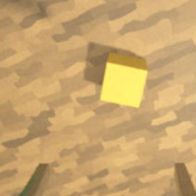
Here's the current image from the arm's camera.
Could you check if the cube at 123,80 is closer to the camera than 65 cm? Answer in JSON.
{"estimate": true}
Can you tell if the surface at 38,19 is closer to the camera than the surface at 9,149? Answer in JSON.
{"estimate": true}
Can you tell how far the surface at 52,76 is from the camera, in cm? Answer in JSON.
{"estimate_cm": 36.8}
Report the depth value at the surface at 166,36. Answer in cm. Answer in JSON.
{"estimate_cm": 33.3}
